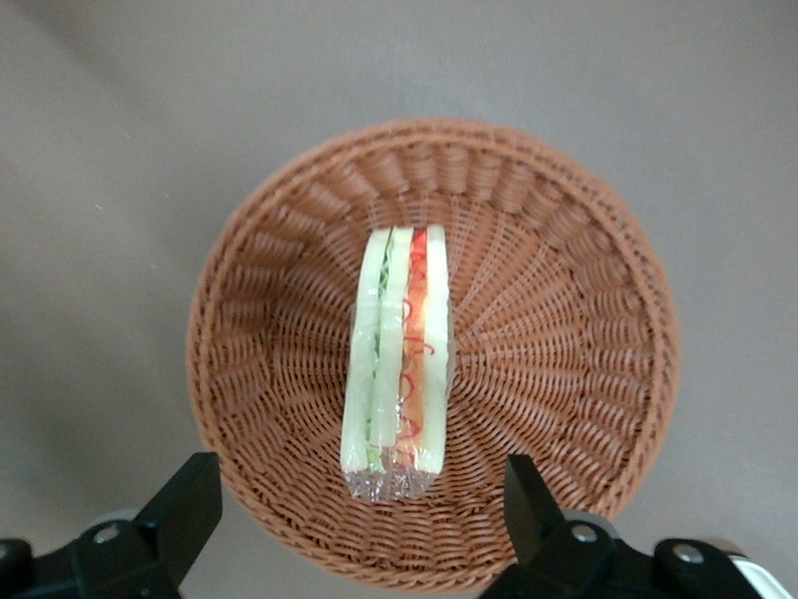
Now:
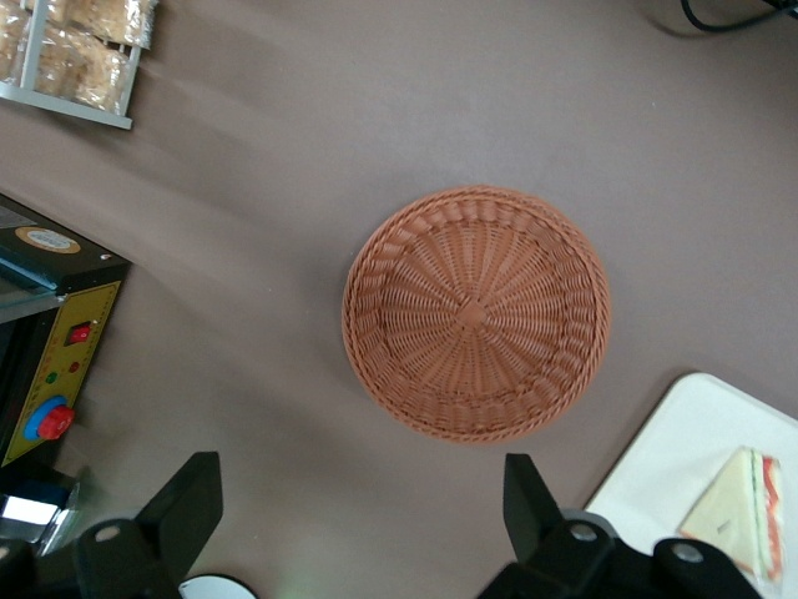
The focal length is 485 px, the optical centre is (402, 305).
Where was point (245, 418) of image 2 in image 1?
out of view
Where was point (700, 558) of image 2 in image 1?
on the gripper
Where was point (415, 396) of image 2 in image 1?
[289, 466]
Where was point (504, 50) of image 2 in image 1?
out of view
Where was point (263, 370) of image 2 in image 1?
[45, 340]
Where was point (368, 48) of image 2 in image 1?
out of view
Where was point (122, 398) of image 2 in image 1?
out of view
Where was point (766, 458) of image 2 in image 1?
out of view
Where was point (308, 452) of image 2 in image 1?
[83, 502]
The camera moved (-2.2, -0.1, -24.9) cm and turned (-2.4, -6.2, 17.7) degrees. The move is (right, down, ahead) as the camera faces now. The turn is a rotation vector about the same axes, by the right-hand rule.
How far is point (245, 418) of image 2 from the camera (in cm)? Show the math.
In image 1: out of view, so can't triangulate
Depth ~ 63.9 cm
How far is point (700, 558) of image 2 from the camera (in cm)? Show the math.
In image 1: it moves with the camera, so can't triangulate
Depth ~ 9.3 cm
